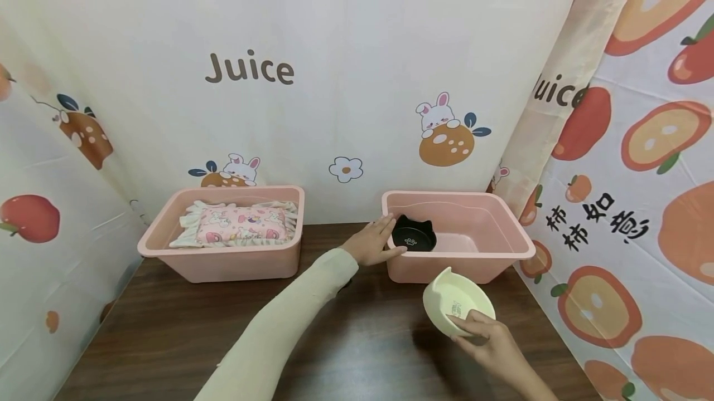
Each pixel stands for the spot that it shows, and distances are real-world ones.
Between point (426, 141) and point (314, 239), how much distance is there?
0.485 m

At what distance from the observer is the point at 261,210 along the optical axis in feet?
2.095

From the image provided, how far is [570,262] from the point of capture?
20.69 inches

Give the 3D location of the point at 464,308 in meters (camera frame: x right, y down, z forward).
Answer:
(0.202, 0.224, 0.485)

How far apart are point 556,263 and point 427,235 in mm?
286

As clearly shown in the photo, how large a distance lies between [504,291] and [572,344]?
0.162m

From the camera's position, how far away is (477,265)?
0.594 metres

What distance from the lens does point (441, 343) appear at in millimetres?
551

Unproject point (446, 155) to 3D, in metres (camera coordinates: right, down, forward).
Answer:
(0.228, -0.128, 0.659)

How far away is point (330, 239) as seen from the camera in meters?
0.873

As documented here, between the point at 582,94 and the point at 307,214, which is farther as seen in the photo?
the point at 307,214

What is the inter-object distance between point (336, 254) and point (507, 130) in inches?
20.36

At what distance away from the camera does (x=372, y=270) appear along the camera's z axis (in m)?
0.673

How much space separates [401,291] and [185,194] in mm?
594

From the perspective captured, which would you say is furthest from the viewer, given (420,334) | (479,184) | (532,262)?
(479,184)

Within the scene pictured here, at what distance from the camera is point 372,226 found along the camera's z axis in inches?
22.78

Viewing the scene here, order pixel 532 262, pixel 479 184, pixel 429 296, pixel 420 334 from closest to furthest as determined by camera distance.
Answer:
pixel 429 296 → pixel 420 334 → pixel 532 262 → pixel 479 184

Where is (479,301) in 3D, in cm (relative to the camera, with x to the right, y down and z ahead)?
(23.0, 20.9, 48.5)

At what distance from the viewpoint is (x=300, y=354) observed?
525 millimetres

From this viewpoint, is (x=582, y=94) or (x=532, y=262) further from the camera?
(x=532, y=262)

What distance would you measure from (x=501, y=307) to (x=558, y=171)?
36.9 cm

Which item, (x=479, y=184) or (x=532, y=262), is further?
(x=479, y=184)

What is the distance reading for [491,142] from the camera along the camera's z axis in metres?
0.632
